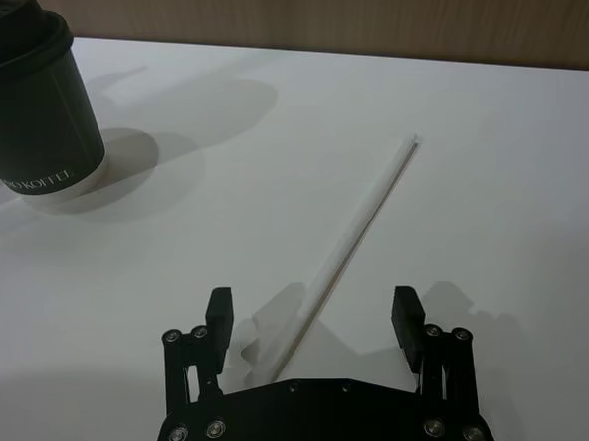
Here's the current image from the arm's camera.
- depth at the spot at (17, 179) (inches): 9.2
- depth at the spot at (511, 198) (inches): 9.6
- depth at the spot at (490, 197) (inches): 9.7
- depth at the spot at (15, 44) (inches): 7.5
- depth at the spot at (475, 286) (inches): 7.9
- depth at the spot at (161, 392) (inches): 6.8
